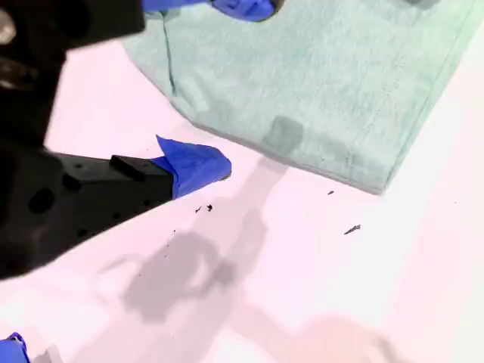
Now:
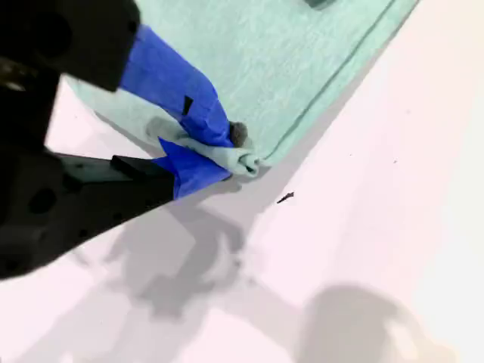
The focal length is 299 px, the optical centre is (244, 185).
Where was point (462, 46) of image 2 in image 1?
out of view
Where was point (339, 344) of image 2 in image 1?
out of view
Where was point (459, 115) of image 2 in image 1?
out of view
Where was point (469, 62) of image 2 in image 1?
out of view
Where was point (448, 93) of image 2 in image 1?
out of view
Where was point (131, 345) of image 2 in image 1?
out of view
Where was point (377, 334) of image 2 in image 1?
out of view
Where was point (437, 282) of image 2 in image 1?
out of view
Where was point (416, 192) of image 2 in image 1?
out of view
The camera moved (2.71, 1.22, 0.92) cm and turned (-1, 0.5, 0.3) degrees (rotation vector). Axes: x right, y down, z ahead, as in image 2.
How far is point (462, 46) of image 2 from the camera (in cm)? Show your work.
In image 1: out of view, so can't triangulate
Depth by eye ~ 8.2 cm
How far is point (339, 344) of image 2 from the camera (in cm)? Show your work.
In image 1: out of view, so can't triangulate
Depth by eye ~ 8.5 cm
